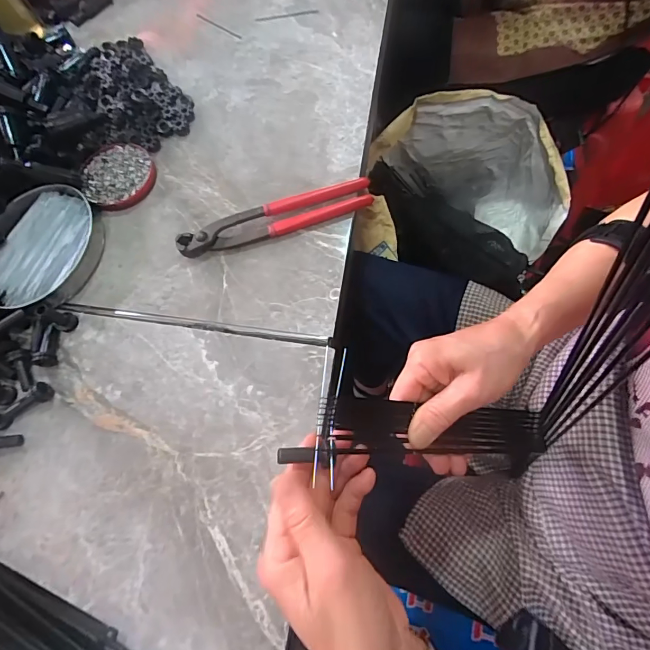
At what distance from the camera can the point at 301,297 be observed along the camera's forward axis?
38.8 centimetres

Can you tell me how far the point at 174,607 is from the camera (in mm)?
319

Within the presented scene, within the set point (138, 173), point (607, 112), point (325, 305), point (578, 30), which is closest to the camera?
point (325, 305)

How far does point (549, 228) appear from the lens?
0.576m

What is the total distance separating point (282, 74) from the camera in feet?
1.581

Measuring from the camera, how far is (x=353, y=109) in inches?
17.67

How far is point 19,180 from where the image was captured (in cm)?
41.0

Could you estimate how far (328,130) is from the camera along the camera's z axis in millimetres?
444

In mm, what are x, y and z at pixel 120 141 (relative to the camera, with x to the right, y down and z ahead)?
(-232, -211, 452)

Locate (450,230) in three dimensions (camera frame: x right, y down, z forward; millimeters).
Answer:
(190, -145, 591)

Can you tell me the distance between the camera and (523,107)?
2.024ft

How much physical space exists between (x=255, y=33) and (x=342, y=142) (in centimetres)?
22.2

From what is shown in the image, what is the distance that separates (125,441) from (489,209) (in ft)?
2.316

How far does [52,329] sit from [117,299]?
63 millimetres

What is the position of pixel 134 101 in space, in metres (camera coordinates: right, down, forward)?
(-0.223, -0.264, 0.463)

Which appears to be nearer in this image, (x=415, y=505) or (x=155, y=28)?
(x=415, y=505)

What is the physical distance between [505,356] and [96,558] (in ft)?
1.150

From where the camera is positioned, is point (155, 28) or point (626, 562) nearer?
point (626, 562)

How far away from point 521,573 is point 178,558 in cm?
32.4

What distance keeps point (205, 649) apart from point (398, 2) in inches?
36.67

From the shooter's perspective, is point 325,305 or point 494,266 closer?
point 325,305

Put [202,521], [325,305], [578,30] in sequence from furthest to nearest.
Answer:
[578,30] > [325,305] > [202,521]

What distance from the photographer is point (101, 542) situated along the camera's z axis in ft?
1.112
